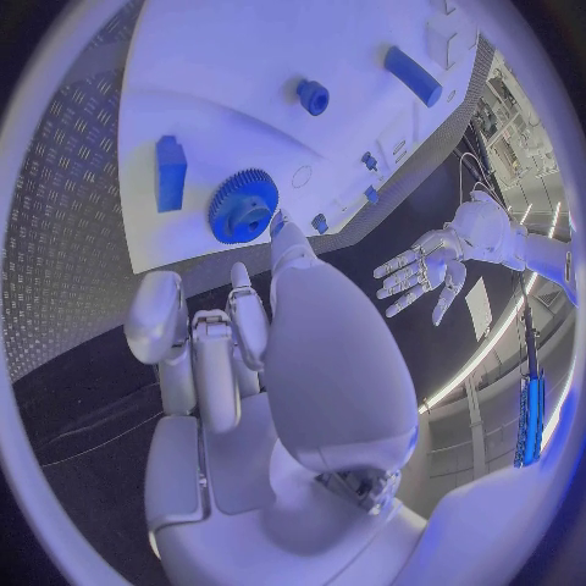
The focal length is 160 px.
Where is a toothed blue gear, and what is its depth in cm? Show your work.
Position in the image: (244, 204)
Opposite edges: (215, 235), (271, 179)
Apparent span = sqrt((271 - 215)^2 + (235 - 179)^2) = 79 px
Real span ≈ 5.5 cm
Depth = focal length * real span / apparent span = 160 * 5.5 / 79 = 11.1 cm
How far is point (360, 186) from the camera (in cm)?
23.6
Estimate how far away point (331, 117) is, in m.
0.088
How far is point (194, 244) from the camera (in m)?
0.135
